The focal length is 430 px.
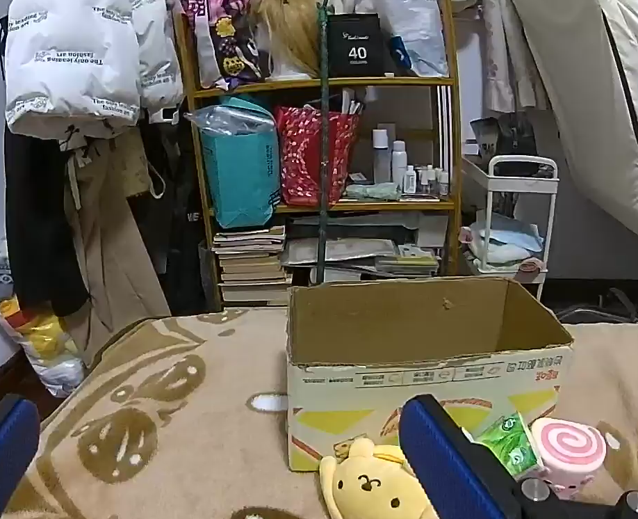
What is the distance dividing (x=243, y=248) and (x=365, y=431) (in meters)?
0.858

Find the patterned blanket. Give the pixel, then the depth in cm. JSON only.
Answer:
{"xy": [157, 447], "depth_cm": 35.7}

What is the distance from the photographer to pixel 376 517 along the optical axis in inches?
9.81

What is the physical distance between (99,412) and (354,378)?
0.305 meters

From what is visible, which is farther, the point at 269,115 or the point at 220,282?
the point at 220,282

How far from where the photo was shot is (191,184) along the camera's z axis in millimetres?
1185

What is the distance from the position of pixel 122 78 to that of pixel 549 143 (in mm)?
1264

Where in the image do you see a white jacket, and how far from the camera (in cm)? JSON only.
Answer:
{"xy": [87, 9], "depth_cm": 65.3}

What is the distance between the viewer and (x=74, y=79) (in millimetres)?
636

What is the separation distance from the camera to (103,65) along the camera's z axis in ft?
2.252

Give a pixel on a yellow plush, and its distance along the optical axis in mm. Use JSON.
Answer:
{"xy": [372, 492], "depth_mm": 258}

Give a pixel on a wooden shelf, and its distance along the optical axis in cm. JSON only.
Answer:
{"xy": [368, 206], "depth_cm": 111.5}

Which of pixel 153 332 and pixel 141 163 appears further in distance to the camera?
pixel 141 163

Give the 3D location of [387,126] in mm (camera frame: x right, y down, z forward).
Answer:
(204, -369, 1161)

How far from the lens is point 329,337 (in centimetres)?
44.1

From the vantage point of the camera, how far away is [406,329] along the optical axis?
0.446 meters

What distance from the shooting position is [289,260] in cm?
117.0

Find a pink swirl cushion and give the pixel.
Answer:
[570, 447]

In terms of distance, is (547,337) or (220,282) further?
(220,282)

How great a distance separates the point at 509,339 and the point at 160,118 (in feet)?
2.870

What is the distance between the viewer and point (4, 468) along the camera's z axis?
0.065 m

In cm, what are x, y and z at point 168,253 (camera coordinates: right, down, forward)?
(-44.0, -1.9, 120.6)

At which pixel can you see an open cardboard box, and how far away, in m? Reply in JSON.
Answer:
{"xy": [428, 371], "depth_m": 0.298}
